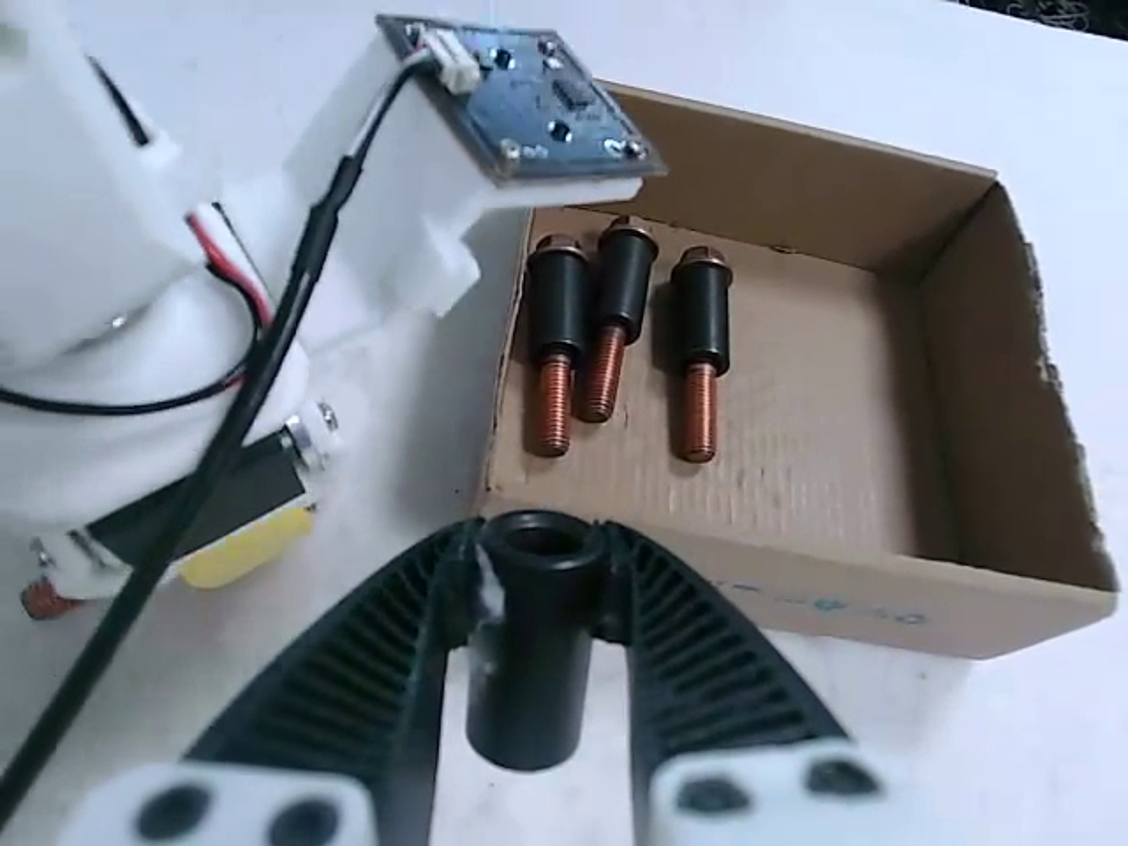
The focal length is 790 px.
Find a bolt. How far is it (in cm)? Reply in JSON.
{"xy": [702, 274], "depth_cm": 25.5}
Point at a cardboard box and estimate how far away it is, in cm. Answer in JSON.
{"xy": [890, 494], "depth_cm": 24.6}
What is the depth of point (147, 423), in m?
0.11
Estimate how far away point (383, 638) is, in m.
0.10
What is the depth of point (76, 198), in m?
0.08
